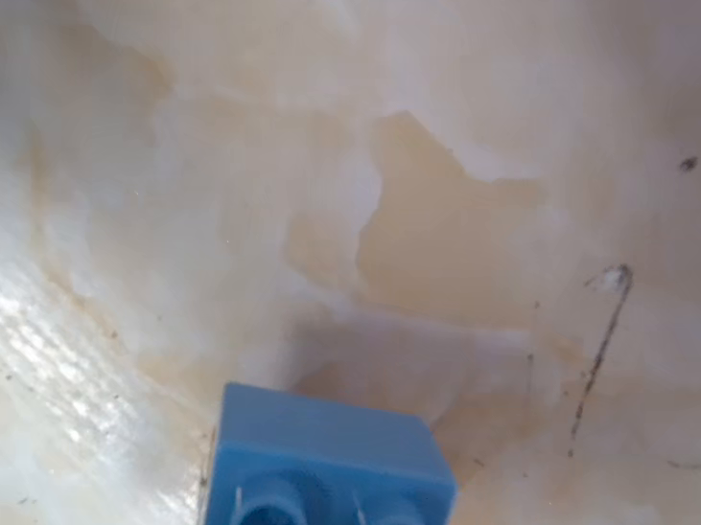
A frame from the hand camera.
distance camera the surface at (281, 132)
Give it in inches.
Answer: About 4.3 in from the camera.
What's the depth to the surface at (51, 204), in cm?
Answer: Its depth is about 10.5 cm.
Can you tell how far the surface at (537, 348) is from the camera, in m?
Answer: I'd say 0.121 m.
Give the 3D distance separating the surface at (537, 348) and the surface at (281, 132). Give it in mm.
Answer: Best guess: 58 mm.
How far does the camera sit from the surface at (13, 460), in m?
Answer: I'd estimate 0.110 m.
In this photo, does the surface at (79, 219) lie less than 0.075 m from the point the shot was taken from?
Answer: no
